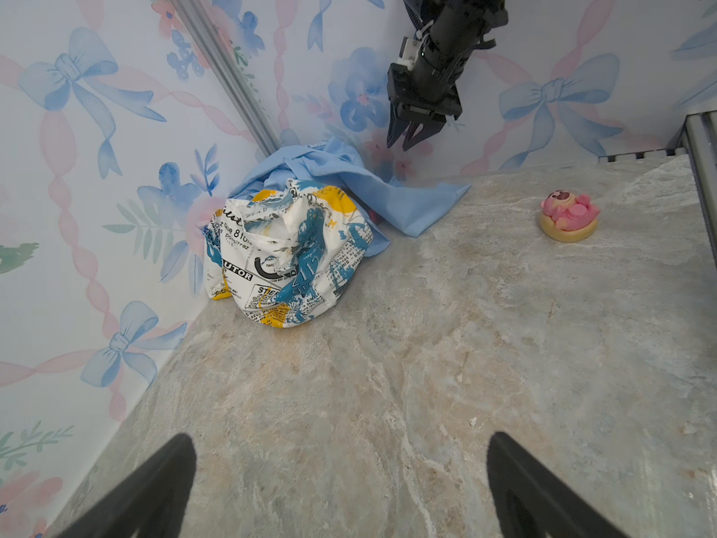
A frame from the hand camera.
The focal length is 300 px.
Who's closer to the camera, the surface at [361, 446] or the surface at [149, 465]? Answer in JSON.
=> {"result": "surface at [149, 465]"}
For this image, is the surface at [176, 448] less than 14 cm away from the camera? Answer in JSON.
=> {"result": true}
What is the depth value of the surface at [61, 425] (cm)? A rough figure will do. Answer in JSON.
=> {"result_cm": 44}
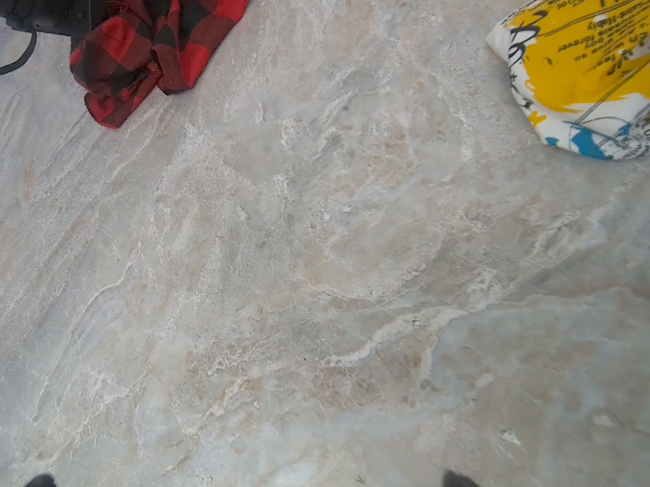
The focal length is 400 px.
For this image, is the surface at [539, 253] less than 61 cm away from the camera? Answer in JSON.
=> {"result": true}
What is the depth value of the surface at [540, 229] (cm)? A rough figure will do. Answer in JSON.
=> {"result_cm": 27}
